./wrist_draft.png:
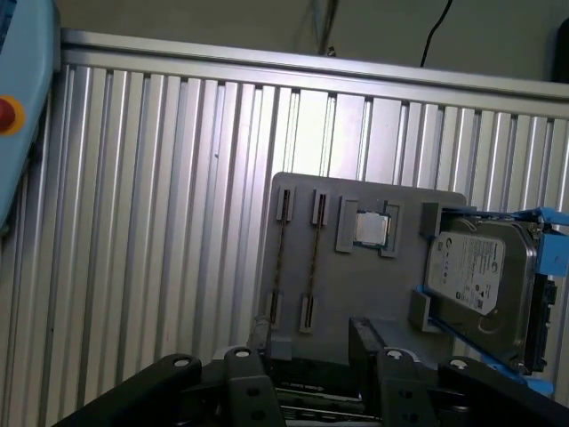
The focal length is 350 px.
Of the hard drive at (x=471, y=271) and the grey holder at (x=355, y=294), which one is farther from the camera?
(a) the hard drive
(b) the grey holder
b

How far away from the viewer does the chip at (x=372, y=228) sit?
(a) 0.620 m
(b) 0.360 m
b

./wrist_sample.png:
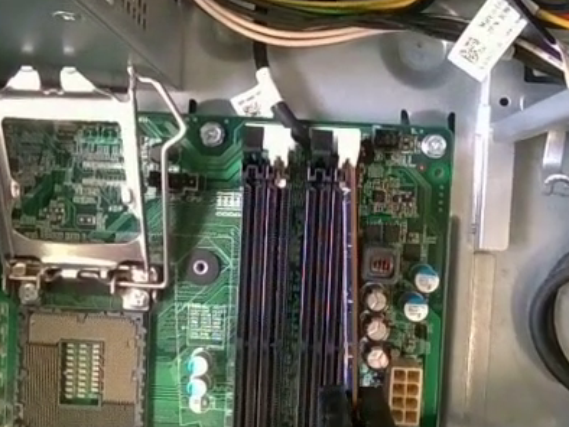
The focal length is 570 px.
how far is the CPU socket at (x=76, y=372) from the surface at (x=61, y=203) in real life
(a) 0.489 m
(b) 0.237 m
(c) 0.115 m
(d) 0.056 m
d

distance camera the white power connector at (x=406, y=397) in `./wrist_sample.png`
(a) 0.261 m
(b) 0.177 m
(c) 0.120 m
b

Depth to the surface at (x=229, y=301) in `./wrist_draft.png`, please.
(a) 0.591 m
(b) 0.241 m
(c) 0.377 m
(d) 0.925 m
c

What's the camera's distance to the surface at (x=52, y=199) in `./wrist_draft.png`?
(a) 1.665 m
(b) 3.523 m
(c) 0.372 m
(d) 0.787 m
c

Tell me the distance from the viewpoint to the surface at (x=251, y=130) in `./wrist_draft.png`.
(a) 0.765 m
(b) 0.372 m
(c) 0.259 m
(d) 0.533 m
b

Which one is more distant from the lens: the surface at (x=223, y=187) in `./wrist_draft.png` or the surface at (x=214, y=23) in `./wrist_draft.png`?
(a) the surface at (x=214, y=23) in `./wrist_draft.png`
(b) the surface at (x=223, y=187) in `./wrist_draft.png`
a

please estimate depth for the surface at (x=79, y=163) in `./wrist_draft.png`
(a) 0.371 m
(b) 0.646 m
a

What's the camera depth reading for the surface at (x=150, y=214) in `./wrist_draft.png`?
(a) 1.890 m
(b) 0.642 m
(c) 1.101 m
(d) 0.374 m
d

